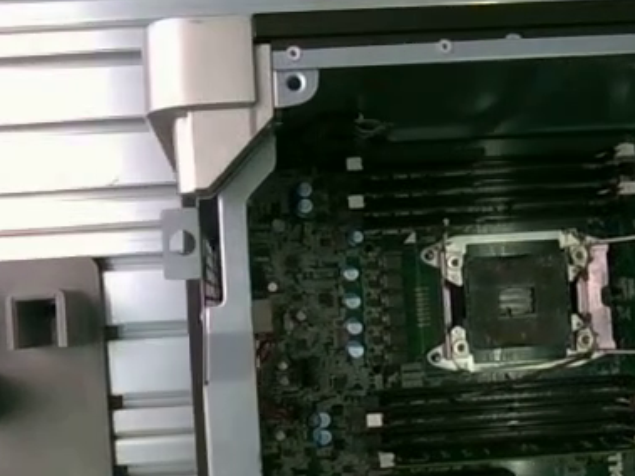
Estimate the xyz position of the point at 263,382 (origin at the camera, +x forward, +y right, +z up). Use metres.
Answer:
(0.352, -0.029, -0.078)

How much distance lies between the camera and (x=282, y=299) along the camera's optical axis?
36.2 centimetres

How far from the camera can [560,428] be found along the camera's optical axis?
368 mm

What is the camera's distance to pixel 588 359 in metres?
0.377

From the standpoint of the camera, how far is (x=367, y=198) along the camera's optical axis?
1.214 feet

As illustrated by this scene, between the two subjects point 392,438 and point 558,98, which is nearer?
point 558,98

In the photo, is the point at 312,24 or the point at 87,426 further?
the point at 87,426

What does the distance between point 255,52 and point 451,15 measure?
0.065m

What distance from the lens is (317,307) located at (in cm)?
36.3

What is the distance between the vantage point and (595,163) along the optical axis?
0.386 metres

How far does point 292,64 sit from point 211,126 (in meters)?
0.033

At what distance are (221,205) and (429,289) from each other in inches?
6.93

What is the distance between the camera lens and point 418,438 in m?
0.360

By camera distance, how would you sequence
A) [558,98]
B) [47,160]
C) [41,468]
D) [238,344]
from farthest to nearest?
[47,160], [41,468], [558,98], [238,344]

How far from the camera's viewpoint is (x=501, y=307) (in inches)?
14.69

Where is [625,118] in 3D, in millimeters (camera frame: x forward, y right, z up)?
(370, 162, 62)

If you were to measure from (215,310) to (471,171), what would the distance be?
0.205m

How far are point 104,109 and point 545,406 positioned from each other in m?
0.298

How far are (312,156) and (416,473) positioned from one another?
0.598ft

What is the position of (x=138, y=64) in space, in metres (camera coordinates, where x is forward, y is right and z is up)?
(0.385, -0.104, 0.100)

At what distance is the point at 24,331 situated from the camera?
32.8 centimetres

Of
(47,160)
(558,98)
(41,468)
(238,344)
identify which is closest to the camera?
(238,344)

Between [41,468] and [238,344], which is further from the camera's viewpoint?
[41,468]
